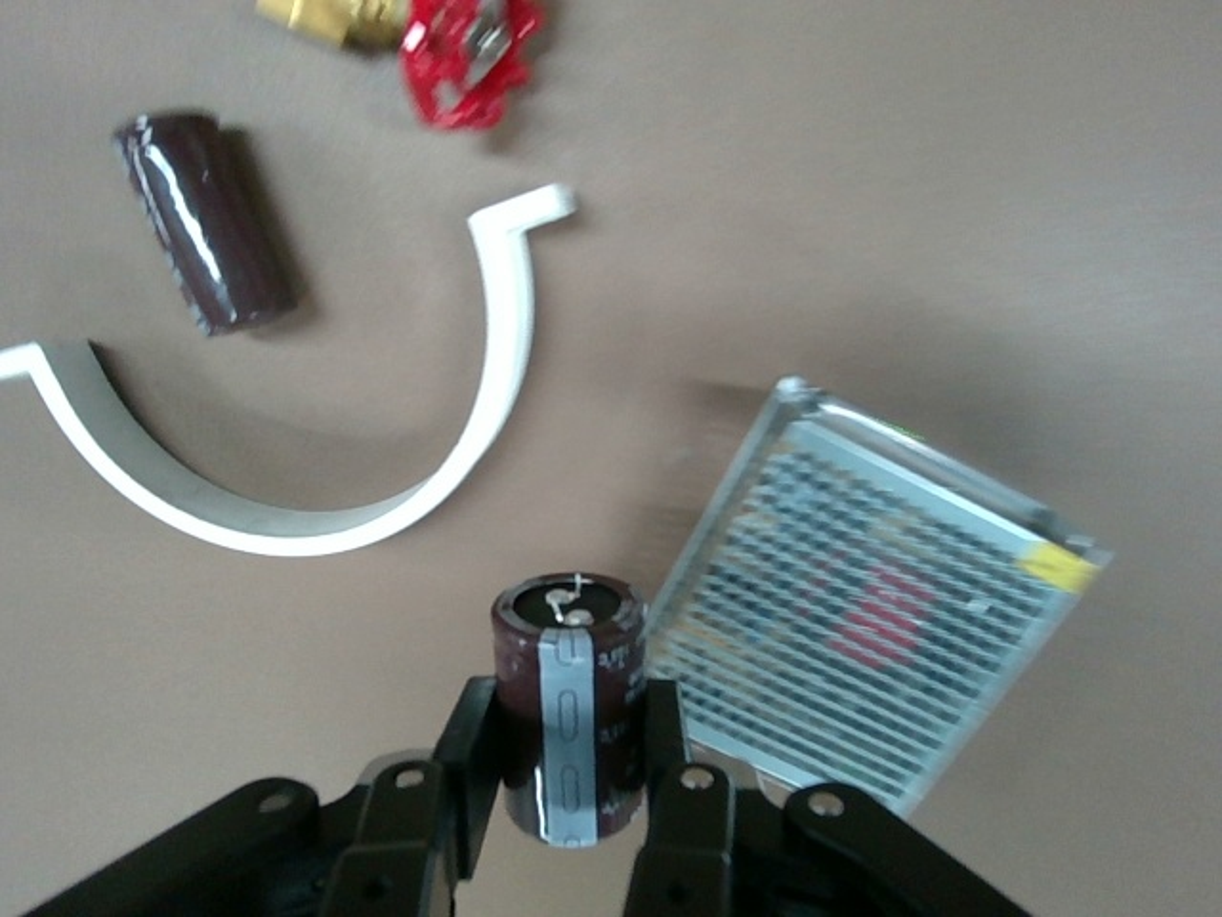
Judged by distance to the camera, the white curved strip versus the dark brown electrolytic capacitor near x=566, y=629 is farther.
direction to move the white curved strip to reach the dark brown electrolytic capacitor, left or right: right
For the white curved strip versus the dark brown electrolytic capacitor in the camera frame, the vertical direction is up.
